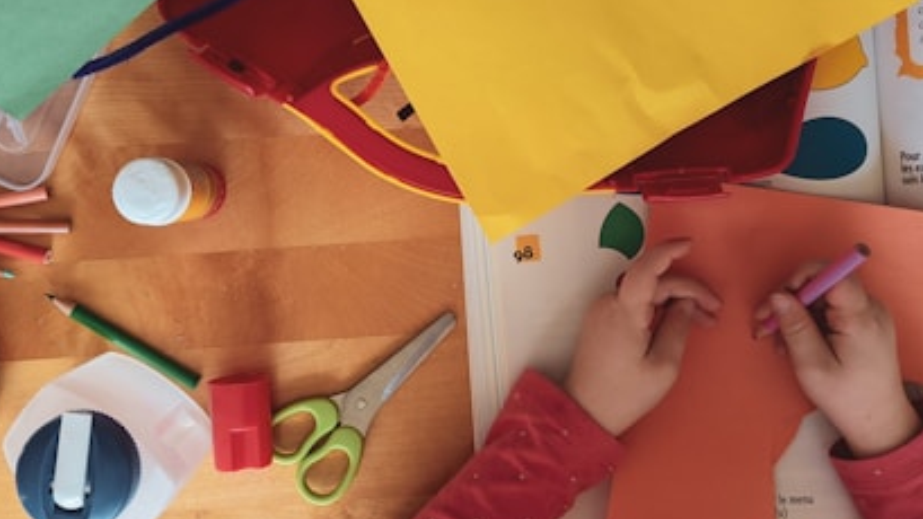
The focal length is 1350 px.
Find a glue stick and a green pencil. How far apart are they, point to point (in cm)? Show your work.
Glue stick: at (165, 192), depth ≈ 71.7 cm
Green pencil: at (127, 341), depth ≈ 77.0 cm
Gap in the image plane ≈ 9.1 cm
Depth gap = 77.0 - 71.7 = 5.3 cm
Total distance = √(gap in the image plane² + depth gap²) = √(9.1² + 5.3²) = 10.5 cm
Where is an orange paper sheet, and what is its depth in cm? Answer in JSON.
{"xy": [759, 400], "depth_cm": 76.3}
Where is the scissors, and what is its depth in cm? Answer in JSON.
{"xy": [353, 414], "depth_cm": 76.3}
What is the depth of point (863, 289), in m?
0.753
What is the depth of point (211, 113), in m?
0.776
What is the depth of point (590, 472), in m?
0.762
